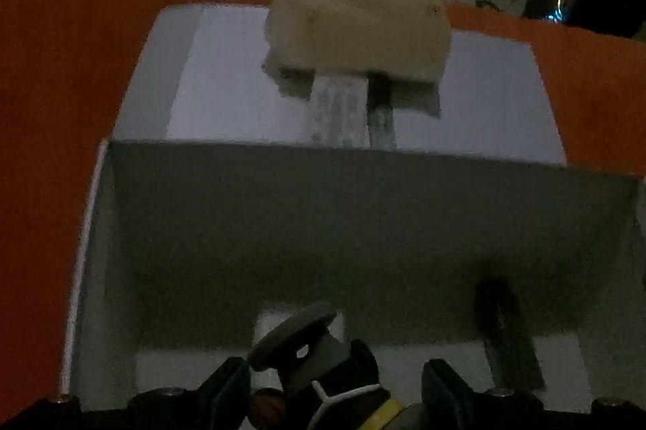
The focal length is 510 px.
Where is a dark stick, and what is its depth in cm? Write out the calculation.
Pixel: (506, 330)
Endpoints: (483, 344), (529, 329)
Span in pixels = sqrt((529 - 483)^2 + (344 - 329)^2) = 48 px
Real span ≈ 3.3 cm
Depth = focal length * real span / span in pixels = 510 * 3.3 / 48 = 35.1 cm
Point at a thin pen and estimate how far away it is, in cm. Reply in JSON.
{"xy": [382, 115], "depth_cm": 40.3}
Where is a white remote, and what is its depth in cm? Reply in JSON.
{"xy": [335, 104], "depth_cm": 38.9}
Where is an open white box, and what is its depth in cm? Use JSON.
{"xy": [364, 201], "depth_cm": 28.5}
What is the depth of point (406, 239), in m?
0.317
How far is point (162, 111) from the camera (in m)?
0.385
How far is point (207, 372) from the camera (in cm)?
30.0
